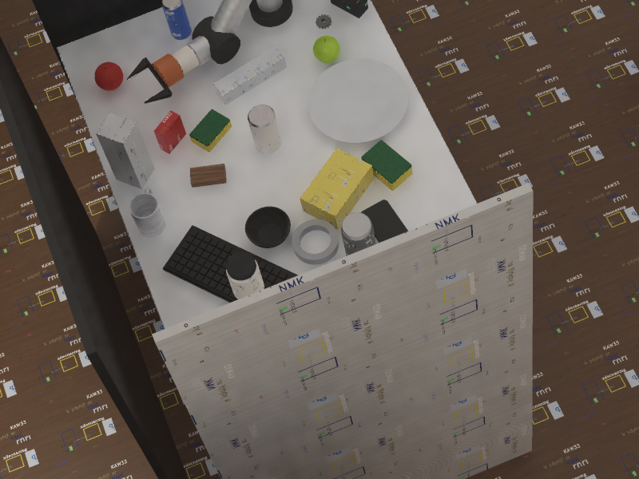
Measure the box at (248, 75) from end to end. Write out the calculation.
True size ≈ 19.0 cm
Endpoints: (217, 95), (282, 55)
Size in the image = sqrt((282 - 217)^2 + (95 - 55)^2) = 76 px
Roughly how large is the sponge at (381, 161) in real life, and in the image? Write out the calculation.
True size ≈ 11.3 cm
Endpoints: (369, 150), (404, 180)
Size in the image = sqrt((404 - 369)^2 + (180 - 150)^2) = 46 px
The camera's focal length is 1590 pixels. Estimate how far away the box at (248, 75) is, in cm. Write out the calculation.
Depth = focal length * true size / size in the image = 1590 * 19.0 / 76 = 397.5 cm
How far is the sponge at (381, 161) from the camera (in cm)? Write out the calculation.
Depth = focal length * true size / size in the image = 1590 * 11.3 / 46 = 390.6 cm
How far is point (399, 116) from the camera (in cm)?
384.6
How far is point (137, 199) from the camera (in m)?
3.75
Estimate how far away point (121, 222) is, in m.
4.91
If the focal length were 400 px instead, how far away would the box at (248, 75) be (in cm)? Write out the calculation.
Depth = focal length * true size / size in the image = 400 * 19.0 / 76 = 100.0 cm
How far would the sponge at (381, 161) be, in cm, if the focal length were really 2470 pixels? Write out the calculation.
Depth = focal length * true size / size in the image = 2470 * 11.3 / 46 = 606.8 cm
